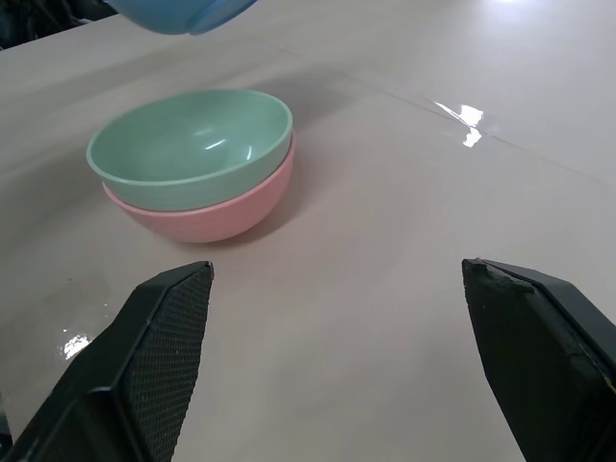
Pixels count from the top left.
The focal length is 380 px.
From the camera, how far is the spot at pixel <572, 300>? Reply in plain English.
Estimated at 69 millimeters.

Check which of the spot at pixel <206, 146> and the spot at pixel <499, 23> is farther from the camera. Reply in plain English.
The spot at pixel <499, 23> lies farther out.

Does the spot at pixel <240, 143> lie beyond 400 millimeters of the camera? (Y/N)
N

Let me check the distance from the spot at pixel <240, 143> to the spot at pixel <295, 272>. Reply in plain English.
Best guess: 127 millimeters.

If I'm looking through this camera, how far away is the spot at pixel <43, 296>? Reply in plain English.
Its depth is about 245 millimeters.

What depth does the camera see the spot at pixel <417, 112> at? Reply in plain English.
Close to 348 millimeters.

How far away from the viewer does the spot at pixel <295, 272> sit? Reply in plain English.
Roughly 234 millimeters from the viewpoint.

